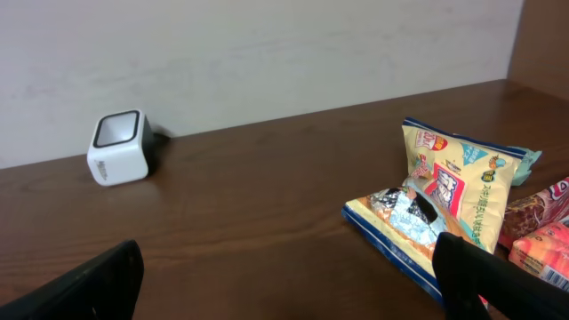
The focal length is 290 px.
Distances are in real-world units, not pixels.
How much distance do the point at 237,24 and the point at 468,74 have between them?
47.6 cm

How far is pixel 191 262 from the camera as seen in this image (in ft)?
1.020

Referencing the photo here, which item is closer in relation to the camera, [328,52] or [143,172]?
[143,172]

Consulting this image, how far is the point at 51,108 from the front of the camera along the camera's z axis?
0.549 m

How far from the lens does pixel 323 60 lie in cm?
55.1

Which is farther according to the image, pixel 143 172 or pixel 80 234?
pixel 143 172

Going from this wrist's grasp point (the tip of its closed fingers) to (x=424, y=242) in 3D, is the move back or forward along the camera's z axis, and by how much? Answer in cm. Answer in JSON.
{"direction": "forward", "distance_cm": 14.6}

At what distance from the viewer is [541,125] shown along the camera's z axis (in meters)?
0.434

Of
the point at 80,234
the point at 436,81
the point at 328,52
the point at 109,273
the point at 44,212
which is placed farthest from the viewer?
the point at 436,81

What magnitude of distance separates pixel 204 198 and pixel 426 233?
0.931 feet

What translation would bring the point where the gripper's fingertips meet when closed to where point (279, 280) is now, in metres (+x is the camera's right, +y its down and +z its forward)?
(-0.002, 0.082, 0.181)

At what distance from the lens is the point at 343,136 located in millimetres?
491

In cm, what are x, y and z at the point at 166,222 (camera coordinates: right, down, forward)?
(-15.0, 8.3, 37.4)

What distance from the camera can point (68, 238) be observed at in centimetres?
37.8

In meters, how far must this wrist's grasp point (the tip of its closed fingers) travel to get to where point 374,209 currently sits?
0.187

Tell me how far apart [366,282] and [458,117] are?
0.365 metres

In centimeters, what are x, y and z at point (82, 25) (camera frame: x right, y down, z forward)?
(-34.0, -22.7, 48.6)

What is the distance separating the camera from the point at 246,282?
11.00 inches

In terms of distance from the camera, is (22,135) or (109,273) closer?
(109,273)

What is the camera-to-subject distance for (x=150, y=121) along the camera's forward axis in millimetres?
579

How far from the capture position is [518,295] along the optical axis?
0.061 meters

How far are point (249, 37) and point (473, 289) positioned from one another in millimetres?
522

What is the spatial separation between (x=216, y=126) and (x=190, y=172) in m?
0.152

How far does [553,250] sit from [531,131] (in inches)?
10.46

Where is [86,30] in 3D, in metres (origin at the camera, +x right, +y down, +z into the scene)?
(-0.335, -0.220, 0.490)

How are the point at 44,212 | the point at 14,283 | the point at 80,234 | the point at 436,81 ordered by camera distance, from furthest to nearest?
the point at 436,81 → the point at 44,212 → the point at 80,234 → the point at 14,283

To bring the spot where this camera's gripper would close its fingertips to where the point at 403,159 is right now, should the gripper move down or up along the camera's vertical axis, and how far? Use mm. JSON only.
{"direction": "up", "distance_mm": 34}
